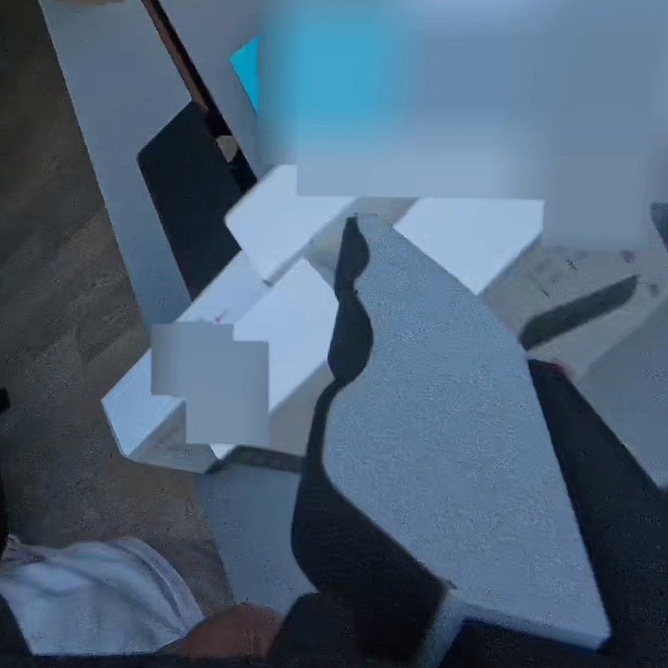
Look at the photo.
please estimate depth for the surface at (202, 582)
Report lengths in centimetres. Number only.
59.0

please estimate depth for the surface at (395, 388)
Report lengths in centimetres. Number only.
9.0

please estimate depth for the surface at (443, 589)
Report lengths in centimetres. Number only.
6.9

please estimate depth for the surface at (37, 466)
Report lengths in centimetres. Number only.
191.8

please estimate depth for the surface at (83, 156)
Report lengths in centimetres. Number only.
219.6

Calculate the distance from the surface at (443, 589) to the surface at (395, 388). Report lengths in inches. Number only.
1.1

